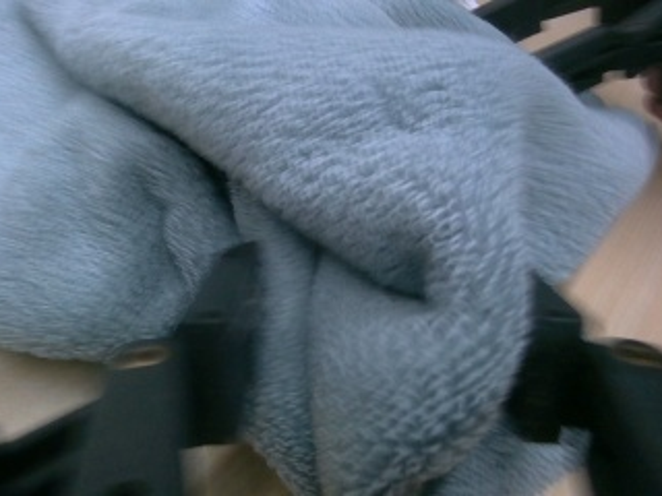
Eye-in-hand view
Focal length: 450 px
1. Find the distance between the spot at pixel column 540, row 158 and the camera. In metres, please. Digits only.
0.107
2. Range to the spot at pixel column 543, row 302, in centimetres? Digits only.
7.7
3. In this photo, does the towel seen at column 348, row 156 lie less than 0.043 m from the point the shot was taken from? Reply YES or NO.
NO
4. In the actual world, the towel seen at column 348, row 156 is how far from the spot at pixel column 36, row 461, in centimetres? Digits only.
6.6
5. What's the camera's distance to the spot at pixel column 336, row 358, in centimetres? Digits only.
7.9
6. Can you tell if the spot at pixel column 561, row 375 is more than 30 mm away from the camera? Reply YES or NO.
YES
